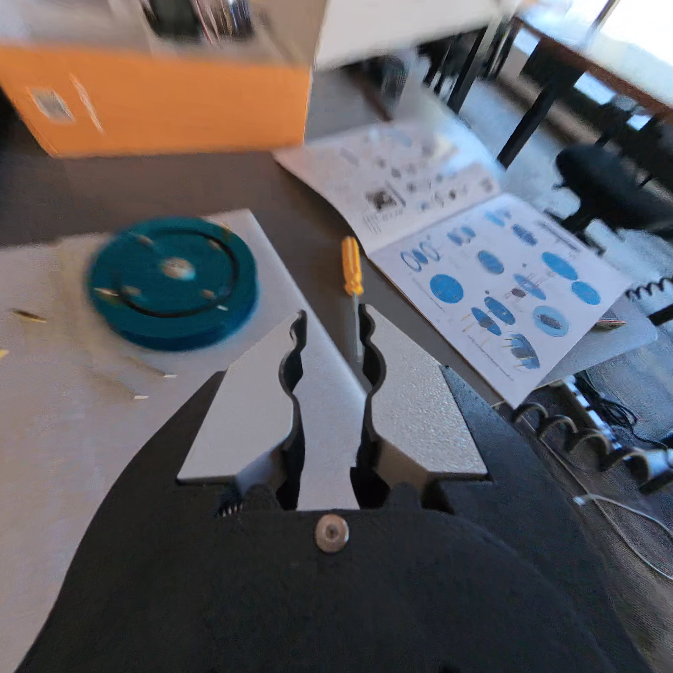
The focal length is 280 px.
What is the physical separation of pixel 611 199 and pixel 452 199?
1.258 m

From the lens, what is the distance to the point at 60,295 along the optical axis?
0.219 metres

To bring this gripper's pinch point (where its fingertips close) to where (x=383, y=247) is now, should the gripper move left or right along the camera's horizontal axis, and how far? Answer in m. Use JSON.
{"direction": "right", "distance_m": 0.057}

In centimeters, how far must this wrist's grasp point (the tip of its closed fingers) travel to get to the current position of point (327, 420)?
9.8

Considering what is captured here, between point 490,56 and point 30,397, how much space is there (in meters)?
2.531

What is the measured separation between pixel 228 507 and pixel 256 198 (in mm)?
340

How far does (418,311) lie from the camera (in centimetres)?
29.4

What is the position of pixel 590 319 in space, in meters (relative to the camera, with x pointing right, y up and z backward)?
(0.291, 0.019, -0.324)

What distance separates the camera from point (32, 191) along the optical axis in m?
0.265

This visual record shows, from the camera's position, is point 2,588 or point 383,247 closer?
point 2,588

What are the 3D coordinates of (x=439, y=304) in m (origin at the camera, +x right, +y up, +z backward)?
(0.110, 0.034, -0.302)

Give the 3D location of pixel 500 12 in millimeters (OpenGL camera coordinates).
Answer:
(212, 418, -365)

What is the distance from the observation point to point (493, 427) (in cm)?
7.4

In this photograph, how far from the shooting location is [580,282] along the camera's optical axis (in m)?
0.352

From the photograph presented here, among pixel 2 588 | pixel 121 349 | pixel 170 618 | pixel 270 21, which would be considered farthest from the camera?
pixel 270 21

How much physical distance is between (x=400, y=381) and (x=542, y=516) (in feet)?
0.146

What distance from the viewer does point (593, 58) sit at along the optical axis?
2.795ft

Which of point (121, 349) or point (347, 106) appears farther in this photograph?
point (347, 106)

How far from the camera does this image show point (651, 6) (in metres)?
2.166

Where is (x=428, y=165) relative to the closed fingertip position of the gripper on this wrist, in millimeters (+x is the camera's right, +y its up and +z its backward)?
(134, 232, -253)

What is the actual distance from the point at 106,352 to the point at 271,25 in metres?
0.483

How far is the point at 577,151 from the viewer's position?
4.078 feet

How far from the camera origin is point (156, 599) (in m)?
0.043

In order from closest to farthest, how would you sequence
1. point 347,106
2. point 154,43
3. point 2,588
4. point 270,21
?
1. point 2,588
2. point 154,43
3. point 270,21
4. point 347,106

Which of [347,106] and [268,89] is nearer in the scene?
[268,89]

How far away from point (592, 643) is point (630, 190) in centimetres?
172.6

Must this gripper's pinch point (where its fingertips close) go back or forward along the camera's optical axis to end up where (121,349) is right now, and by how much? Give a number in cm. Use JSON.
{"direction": "forward", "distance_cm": 5.6}
